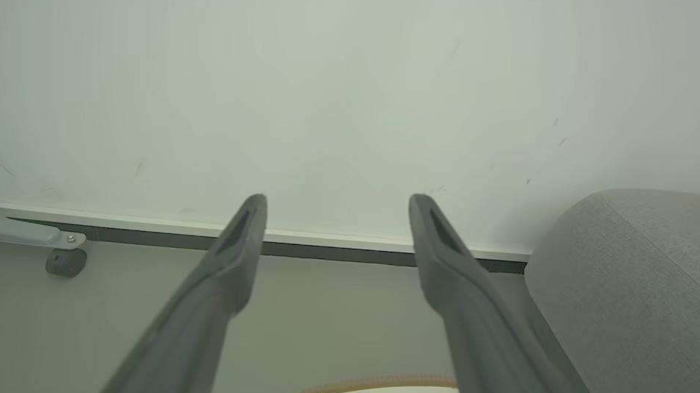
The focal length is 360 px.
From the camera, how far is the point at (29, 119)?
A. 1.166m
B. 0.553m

B.

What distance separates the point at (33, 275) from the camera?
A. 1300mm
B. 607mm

B.

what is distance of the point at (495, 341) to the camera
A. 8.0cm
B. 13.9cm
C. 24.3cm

A.

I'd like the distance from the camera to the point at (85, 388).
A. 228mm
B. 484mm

B.

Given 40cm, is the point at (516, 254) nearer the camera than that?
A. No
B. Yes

A.

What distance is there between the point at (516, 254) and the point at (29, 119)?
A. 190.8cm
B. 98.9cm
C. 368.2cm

B.

